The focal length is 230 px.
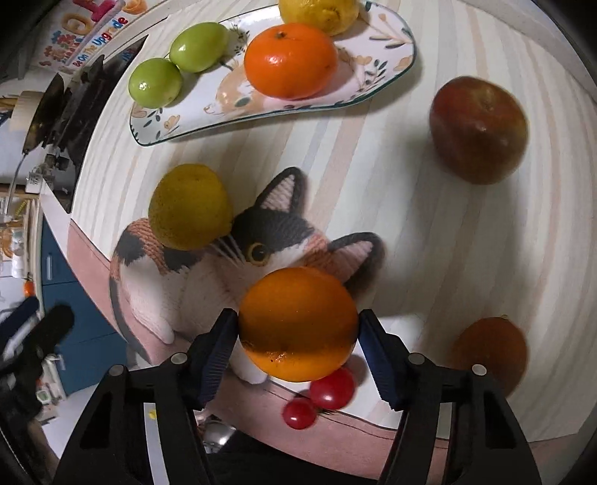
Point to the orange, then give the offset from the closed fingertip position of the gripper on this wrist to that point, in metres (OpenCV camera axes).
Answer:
(299,323), offset (0.000, -0.007, -0.034)

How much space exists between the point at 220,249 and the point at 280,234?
0.048 meters

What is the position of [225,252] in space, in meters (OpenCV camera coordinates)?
(-0.051, -0.001, 0.162)

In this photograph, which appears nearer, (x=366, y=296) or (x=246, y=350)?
(x=246, y=350)

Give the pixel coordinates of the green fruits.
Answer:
(179,62)

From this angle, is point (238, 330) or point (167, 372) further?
point (238, 330)

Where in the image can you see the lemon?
(190, 205)

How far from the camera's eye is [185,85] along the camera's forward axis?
16.9 cm

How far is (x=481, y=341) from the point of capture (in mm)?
84

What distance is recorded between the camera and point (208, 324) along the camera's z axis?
169 millimetres

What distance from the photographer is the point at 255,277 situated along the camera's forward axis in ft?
0.511

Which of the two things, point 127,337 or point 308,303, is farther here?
point 127,337

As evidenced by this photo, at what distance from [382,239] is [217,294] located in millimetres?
123

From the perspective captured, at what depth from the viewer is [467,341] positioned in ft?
0.311

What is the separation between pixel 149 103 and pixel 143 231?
0.126 metres

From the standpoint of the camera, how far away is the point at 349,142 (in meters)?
0.136

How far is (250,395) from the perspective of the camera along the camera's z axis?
0.525ft

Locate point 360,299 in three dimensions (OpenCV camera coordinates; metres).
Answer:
(0.039, 0.028, 0.136)

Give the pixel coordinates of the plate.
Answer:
(388, 56)

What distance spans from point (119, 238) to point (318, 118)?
23.9 cm

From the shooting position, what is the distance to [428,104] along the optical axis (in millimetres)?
118

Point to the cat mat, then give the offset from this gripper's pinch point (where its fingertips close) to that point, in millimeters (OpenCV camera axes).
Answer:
(209, 284), offset (-68, -13, 38)
